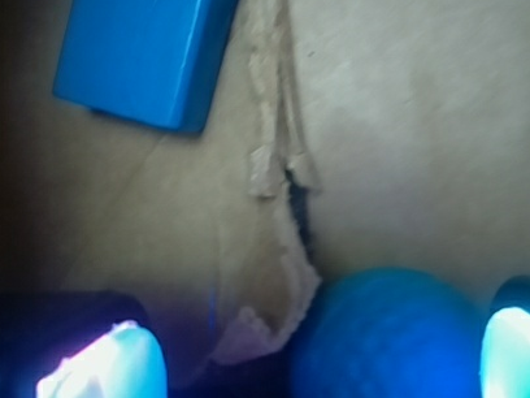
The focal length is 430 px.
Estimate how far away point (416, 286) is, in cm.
8.0
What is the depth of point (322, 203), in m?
0.100
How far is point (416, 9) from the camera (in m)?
0.097
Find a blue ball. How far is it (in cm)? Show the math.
Position in the image: (385, 350)
Opposite edges: (291, 371), (477, 371)
Size in pixels = 477 - 291 = 186 px
True size ~ 3.3 cm
Depth = focal length * true size / size in pixels = 430 * 3.3 / 186 = 7.6 cm
